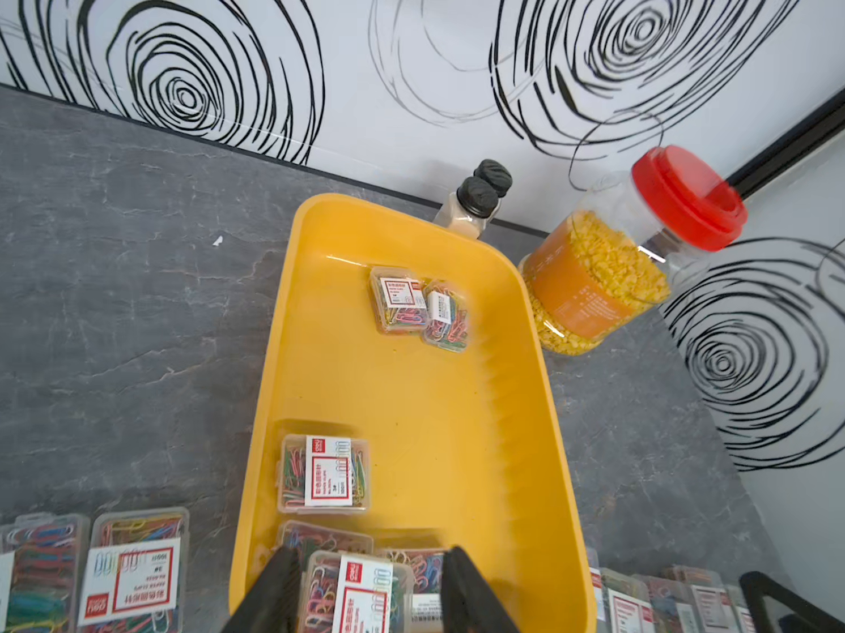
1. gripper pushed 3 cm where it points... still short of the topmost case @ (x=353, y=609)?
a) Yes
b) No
a
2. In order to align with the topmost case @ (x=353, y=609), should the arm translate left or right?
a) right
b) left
b
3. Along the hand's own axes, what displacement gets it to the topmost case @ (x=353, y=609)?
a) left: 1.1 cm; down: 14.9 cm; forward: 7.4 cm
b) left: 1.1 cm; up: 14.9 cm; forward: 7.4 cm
a
